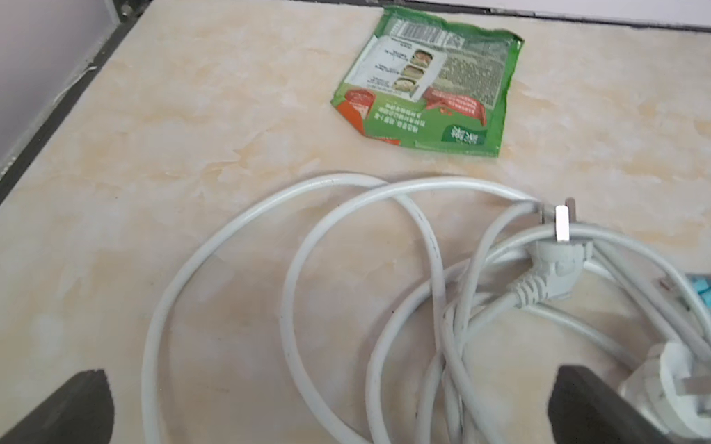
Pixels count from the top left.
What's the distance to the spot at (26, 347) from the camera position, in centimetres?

24.9 centimeters

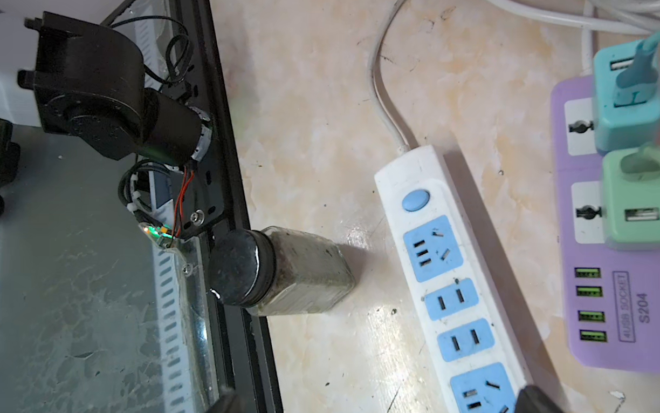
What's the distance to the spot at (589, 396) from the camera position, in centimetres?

19.7 centimeters

